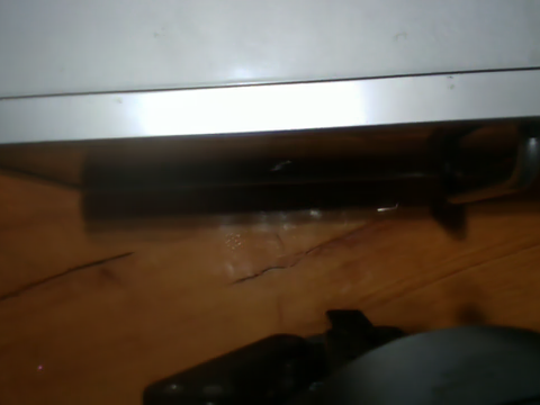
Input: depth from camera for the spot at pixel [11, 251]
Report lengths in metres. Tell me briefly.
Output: About 0.531 m from the camera.
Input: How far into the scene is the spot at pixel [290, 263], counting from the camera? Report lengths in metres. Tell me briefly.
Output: Looks like 0.518 m.
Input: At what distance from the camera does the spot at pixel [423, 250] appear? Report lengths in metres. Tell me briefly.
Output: The spot at pixel [423, 250] sits about 0.513 m away.
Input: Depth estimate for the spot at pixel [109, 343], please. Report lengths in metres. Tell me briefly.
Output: Somewhere near 0.520 m.
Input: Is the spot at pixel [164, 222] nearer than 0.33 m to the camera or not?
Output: No.
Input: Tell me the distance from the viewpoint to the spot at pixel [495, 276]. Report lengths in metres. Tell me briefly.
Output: About 0.509 m.
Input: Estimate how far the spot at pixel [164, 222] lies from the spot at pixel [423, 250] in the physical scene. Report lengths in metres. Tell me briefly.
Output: Just about 0.265 m.
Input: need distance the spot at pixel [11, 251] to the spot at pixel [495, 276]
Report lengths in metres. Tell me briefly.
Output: I get 0.495 m.
